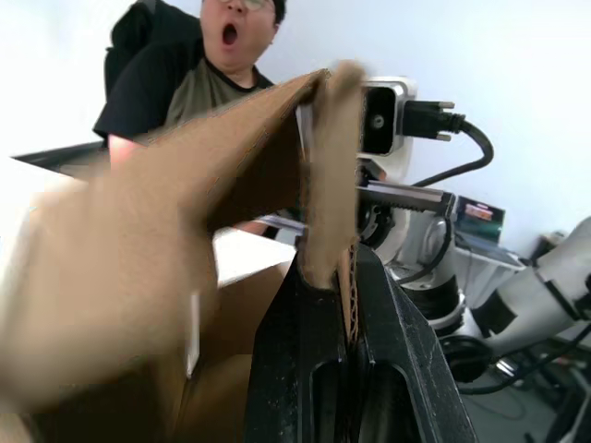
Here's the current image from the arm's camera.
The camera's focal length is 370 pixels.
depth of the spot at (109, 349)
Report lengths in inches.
About 2.6 inches from the camera.
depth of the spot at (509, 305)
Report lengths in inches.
About 14.3 inches from the camera.
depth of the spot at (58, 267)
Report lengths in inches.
About 2.9 inches from the camera.
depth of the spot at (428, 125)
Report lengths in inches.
About 7.9 inches from the camera.
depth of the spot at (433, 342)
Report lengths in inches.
About 2.5 inches from the camera.
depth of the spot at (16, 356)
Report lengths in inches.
About 2.6 inches from the camera.
